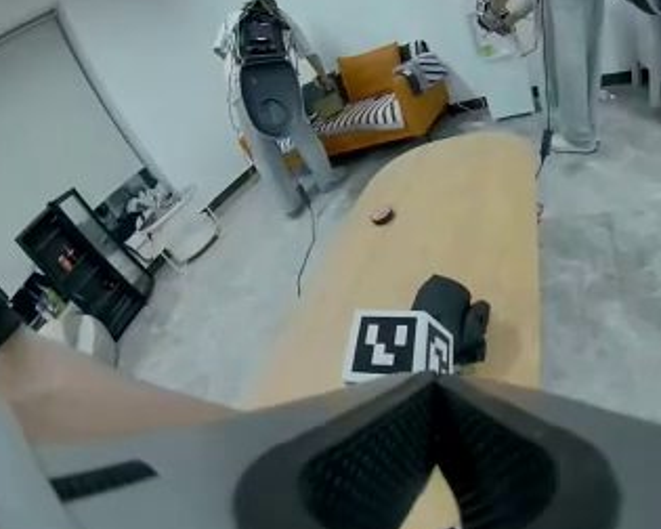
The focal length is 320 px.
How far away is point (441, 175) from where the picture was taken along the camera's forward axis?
0.756m

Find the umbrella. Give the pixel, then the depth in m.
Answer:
(462, 315), 0.390 m

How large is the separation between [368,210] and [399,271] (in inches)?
10.78

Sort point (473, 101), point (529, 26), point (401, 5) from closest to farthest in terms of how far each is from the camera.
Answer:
point (529, 26) → point (401, 5) → point (473, 101)

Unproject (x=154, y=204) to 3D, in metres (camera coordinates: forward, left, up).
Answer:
(2.876, 1.599, 0.486)

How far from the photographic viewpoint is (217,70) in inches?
112.56

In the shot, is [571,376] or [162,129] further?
[162,129]

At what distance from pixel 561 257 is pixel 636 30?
1.655 meters

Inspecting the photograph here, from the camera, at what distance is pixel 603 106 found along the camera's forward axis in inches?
47.34

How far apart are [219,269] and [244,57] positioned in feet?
4.310

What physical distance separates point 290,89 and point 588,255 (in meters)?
1.714

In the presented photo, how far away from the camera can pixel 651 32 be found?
2.399 feet

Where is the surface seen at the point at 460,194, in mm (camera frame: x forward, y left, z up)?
(659, -285, 157)

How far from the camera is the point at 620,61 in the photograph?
1155 millimetres

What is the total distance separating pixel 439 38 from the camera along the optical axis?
172.7cm

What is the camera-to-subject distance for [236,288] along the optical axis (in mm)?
1906

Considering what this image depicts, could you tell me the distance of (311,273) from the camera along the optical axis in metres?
1.593

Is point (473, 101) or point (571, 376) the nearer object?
point (571, 376)
